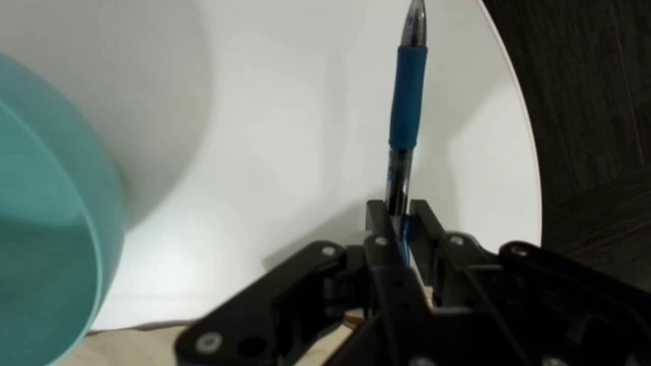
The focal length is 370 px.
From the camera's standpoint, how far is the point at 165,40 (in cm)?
17.2

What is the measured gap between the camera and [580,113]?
38.00 inches

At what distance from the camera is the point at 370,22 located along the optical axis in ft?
0.559

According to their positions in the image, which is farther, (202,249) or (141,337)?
(141,337)

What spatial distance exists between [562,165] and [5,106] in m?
1.168

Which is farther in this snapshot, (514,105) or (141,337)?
(141,337)

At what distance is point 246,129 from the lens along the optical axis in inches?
7.52

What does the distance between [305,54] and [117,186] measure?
0.340 ft

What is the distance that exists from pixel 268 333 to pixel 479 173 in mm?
159

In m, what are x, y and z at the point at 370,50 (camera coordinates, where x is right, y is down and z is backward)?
(0.020, -0.063, -0.176)

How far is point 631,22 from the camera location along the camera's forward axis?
34.61 inches

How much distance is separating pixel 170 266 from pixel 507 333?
7.91 inches

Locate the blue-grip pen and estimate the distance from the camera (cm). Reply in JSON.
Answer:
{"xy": [408, 96], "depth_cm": 14.4}

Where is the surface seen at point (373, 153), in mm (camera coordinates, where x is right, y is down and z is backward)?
(24, -16, -199)

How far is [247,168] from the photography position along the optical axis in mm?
200

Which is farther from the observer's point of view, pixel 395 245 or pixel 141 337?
pixel 141 337

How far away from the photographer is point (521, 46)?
0.892 m

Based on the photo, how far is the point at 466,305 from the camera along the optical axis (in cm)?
10.4
